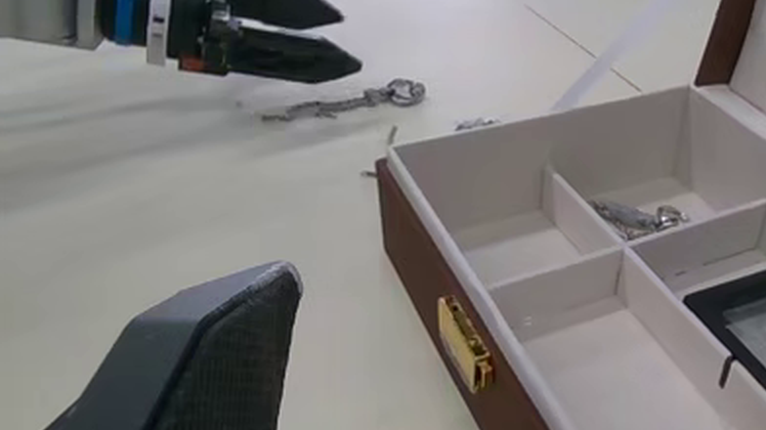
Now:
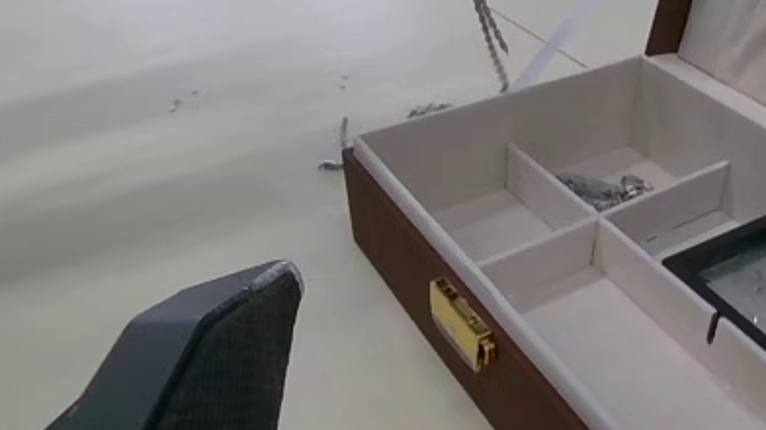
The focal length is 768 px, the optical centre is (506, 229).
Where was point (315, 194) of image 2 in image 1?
[353, 200]
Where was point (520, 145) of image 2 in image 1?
[557, 167]
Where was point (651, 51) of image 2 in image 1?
[701, 82]
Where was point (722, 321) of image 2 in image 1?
[734, 366]
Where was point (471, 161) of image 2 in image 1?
[506, 180]
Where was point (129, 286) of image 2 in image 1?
[167, 275]
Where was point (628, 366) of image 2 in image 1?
[636, 402]
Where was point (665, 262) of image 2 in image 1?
[686, 299]
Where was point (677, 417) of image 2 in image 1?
out of view
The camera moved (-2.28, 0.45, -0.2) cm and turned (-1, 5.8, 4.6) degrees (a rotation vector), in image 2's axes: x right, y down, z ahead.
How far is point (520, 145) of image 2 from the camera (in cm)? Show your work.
Same point in image 1: (557, 167)
Lens distortion: small
Without the rotation = (557, 167) rotated by (1, -5.8, -4.6) degrees = (474, 153)
Parallax in x = 474 − 520 = -46 px
Pixels from centre = 474 − 506 = -32 px
Depth = (focal length × move right − pixels from centre × move ahead) ÷ parallax = (768 × (-2.28) − (-32) × (-0.2)) ÷ (-46) = (-1751.04 − 6.4) ÷ (-46) = -1757.44 ÷ (-46) = 38.2 cm
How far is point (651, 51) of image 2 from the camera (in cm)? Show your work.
Same point in image 1: (701, 82)
Lens distortion: small
Without the rotation = (701, 82) rotated by (1, -5.8, -4.6) degrees = (608, 59)
Parallax in x = 608 − 651 = -43 px
Pixels from centre = 608 − 506 = 102 px
Depth = (focal length × move right − pixels from centre × move ahead) ÷ parallax = (768 × (-2.28) − 102 × (-0.2)) ÷ (-43) = (-1751.04 − (-20.4)) ÷ (-43) = -1730.64 ÷ (-43) = 40.2 cm
